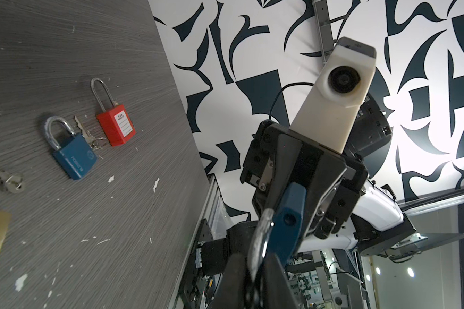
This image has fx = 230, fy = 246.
Operator: How far left or right of the fingertips is the loose key near (4, 176), in inches?
Robot: 7.8 inches to the left.
Operator: For alignment with the red padlock near (115, 126), is a left correction of the hand required? Yes or no?
Robot: Yes.
Operator: What is the remaining forward travel for the fingers to reach the loose key near (4, 176), in inches?
Robot: 3.8 inches.
Operator: how far in front of the tool tip is the red padlock near (115, 126), along the approach
Give it in inches.
Robot: 8.9 inches.
